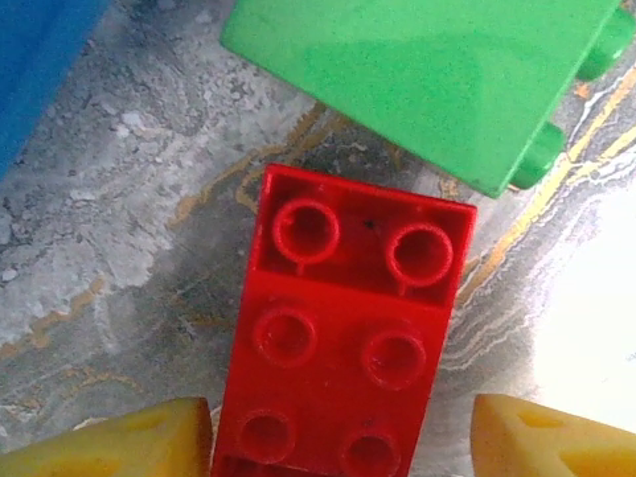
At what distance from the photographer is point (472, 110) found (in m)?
0.060

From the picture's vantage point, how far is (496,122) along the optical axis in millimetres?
60

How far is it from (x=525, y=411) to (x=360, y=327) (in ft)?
0.097

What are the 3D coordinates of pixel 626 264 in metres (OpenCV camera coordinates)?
(0.057, 0.005, 0.094)

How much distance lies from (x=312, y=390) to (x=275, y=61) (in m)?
0.048

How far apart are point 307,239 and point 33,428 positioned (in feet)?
0.245

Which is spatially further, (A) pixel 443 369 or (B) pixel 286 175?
(A) pixel 443 369

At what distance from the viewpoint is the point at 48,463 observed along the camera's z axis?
70 mm

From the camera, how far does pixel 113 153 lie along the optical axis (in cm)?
9.5

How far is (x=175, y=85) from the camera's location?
0.301ft

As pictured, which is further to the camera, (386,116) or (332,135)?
(332,135)

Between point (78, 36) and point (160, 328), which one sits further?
point (160, 328)

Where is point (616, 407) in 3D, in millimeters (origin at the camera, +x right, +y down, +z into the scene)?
(59, 33, 100)

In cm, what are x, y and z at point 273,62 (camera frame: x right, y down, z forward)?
(-0.5, -2.0, 6.0)

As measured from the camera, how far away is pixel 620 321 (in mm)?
96

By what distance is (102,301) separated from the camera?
0.101 m

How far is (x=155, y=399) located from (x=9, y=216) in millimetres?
45

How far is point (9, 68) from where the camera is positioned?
7.2cm

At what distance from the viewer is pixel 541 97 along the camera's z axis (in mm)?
59

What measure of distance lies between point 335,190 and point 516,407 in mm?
45

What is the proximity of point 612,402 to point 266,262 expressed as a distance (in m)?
0.074
